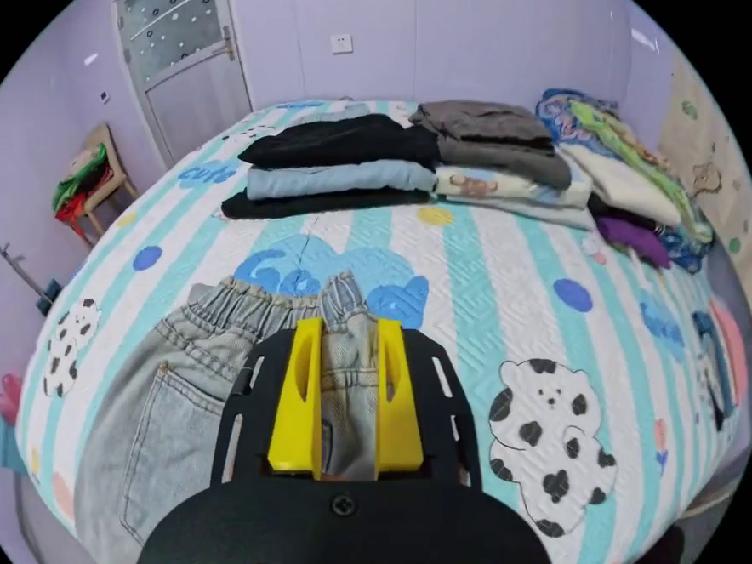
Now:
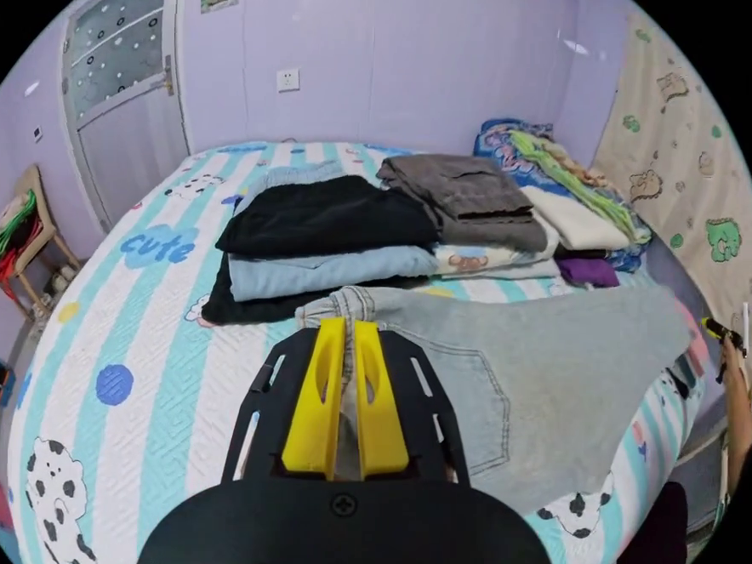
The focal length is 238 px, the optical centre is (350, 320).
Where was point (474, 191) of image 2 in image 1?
[488, 122]
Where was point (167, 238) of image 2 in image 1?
[216, 168]
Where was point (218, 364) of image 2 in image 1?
[223, 242]
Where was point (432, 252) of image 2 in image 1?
[433, 170]
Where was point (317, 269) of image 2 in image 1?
[315, 174]
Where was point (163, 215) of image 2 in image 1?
[218, 154]
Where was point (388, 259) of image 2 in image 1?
[380, 169]
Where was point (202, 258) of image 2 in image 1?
[238, 179]
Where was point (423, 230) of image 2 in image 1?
[423, 147]
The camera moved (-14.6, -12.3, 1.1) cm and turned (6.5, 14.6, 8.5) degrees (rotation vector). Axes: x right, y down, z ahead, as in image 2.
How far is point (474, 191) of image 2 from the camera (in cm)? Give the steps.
Same point in image 1: (488, 122)
Lens distortion: too large to triangulate
Estimated depth ≈ 45.5 cm
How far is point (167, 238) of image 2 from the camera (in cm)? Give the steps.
Same point in image 1: (216, 168)
Lens distortion: too large to triangulate
Estimated depth ≈ 49.5 cm
